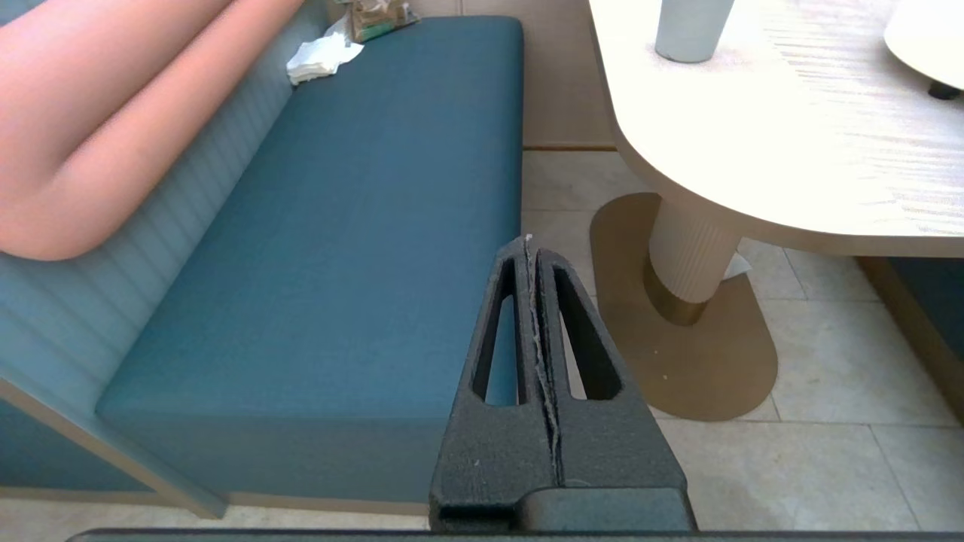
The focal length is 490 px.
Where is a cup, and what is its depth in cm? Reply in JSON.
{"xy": [692, 30], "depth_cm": 46.8}
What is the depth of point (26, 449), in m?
0.685
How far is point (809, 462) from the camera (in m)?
0.957
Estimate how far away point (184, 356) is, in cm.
58.3
